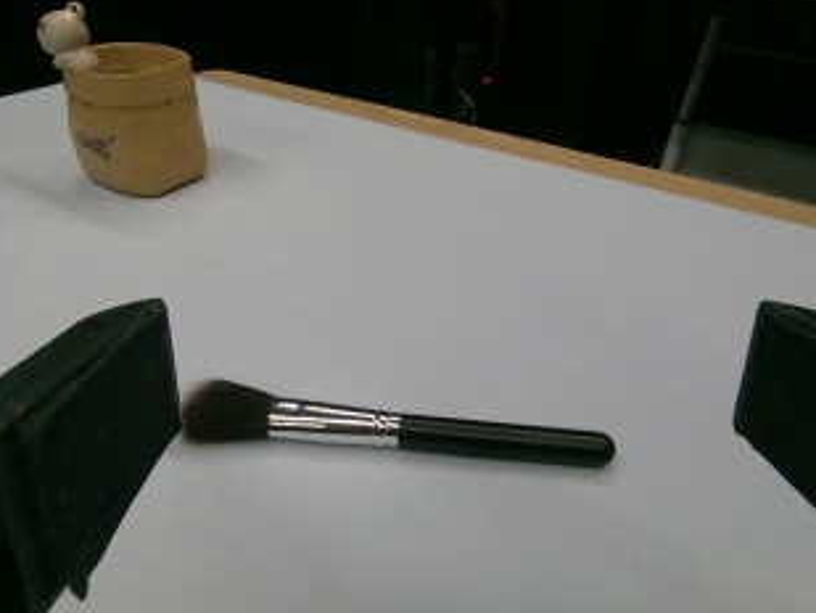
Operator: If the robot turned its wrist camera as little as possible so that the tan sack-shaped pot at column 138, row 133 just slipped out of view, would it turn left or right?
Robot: right
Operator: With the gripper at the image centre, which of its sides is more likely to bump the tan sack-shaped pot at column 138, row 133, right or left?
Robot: left
